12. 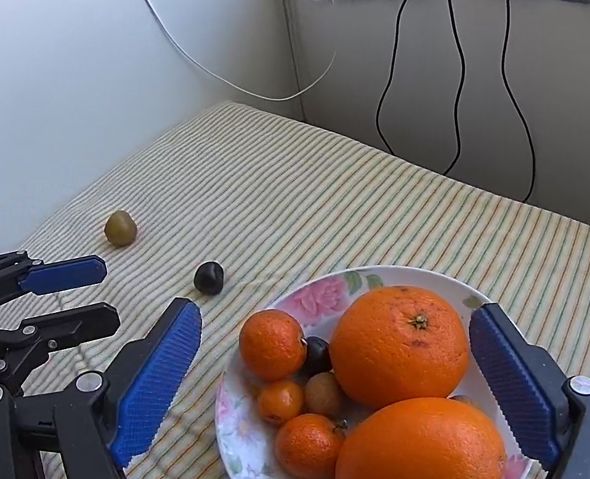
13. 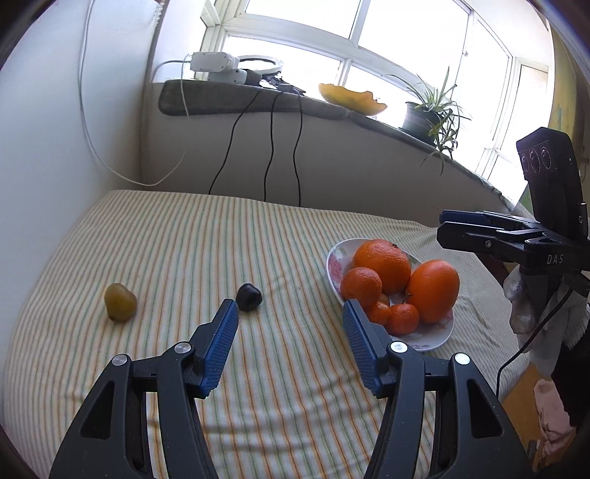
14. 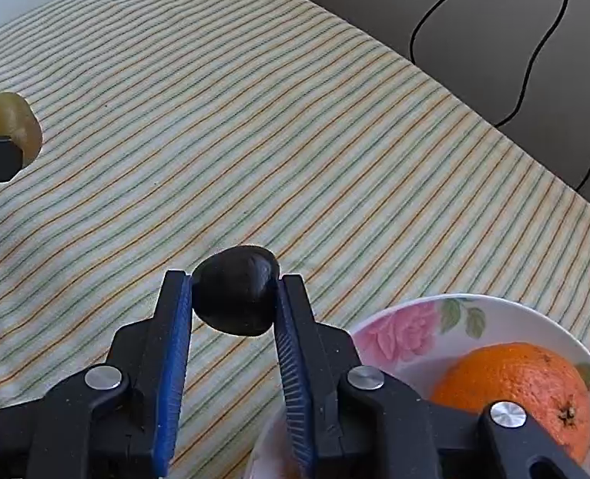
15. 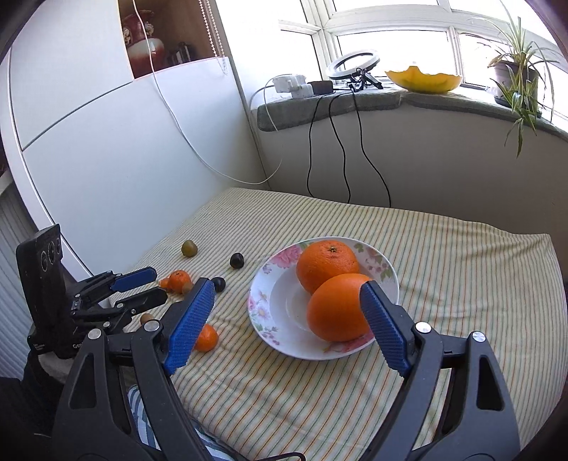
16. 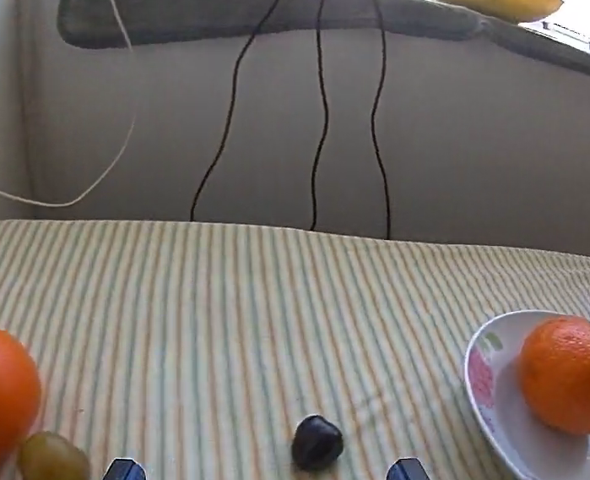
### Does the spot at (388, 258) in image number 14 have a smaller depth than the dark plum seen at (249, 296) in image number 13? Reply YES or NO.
NO.

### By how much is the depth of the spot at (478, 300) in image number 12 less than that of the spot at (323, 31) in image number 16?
27.0 cm.

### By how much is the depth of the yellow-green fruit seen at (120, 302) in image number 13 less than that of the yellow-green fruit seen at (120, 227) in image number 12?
19.0 cm.

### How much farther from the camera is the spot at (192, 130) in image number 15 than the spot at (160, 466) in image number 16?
28.2 cm.

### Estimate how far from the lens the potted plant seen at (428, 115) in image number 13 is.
Approximately 47.7 cm.

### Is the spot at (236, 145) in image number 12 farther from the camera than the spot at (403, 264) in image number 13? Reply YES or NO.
YES.

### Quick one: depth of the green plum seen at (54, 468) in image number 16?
Approximately 18.5 cm.

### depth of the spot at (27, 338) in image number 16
Approximately 27.5 cm.

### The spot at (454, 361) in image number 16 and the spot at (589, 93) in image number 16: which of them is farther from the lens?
The spot at (589, 93) in image number 16.

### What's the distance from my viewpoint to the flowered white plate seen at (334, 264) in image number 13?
Approximately 25.2 cm.

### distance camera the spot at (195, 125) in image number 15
Approximately 50.6 cm.

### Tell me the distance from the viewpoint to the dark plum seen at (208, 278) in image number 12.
Approximately 28.7 cm.

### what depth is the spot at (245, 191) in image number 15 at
Approximately 57.0 cm.

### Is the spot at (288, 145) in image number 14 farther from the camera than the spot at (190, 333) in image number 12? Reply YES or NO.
YES.

